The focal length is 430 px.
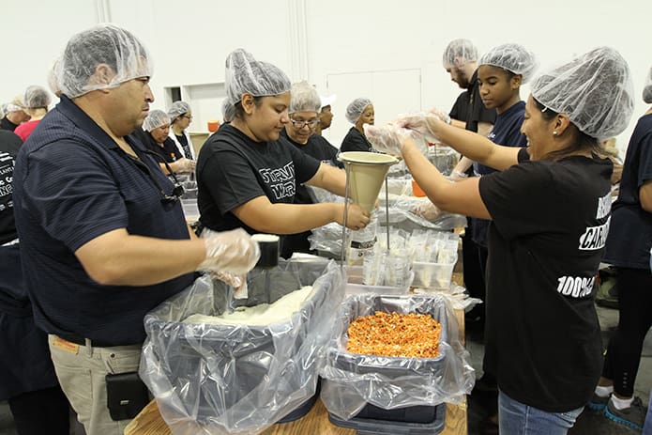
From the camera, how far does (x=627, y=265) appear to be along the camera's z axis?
199 cm

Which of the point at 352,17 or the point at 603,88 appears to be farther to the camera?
the point at 352,17

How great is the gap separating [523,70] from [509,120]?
11.3 inches

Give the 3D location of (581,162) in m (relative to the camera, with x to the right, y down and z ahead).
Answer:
(0.63, -0.14, 1.04)

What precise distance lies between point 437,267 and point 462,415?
0.72 m

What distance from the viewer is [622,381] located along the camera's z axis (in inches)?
84.5

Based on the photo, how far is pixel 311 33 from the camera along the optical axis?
585 centimetres

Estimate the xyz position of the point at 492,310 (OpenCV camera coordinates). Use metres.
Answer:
(0.46, 0.26, 1.18)

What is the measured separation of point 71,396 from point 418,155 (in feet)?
3.95

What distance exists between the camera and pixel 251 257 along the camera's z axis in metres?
0.95

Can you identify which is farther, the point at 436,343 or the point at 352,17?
the point at 352,17

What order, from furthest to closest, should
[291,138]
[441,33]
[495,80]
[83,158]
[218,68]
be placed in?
1. [218,68]
2. [441,33]
3. [291,138]
4. [495,80]
5. [83,158]

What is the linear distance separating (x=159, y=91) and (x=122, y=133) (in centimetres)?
615

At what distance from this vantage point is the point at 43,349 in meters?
1.55

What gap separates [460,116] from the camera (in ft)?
12.9

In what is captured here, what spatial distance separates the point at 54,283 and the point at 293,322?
58 cm

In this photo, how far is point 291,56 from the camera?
19.6ft

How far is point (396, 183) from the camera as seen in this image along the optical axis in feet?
9.15

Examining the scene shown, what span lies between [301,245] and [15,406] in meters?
1.29

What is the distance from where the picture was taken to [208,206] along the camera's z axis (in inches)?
58.6

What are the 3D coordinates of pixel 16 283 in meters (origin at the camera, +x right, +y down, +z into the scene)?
(-1.15, 0.24, 1.58)

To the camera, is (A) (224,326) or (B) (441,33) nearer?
(A) (224,326)

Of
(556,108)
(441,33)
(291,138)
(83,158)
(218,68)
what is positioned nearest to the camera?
(83,158)
